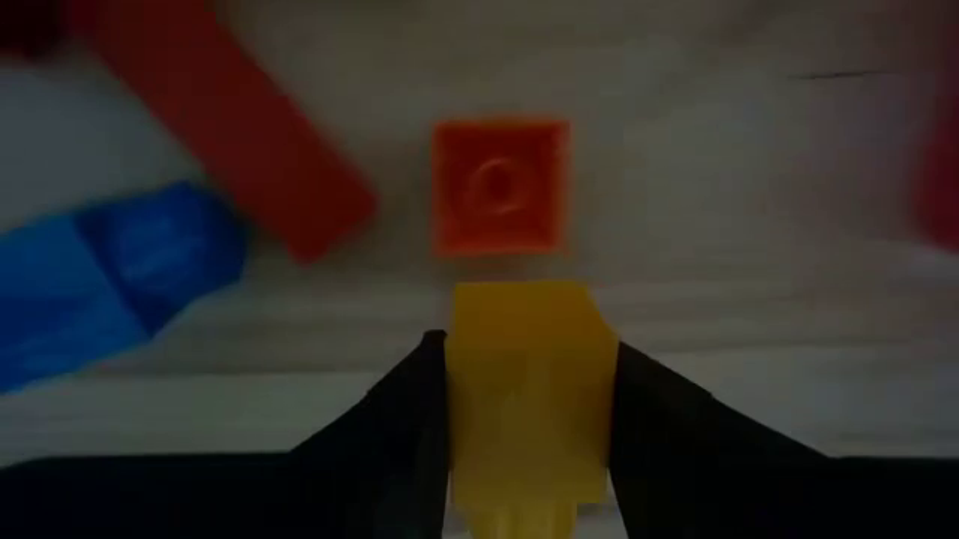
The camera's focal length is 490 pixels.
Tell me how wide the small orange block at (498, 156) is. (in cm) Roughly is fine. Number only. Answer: 3
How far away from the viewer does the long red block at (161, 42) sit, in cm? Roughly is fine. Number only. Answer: 11
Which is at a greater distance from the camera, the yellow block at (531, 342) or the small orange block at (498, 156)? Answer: small orange block
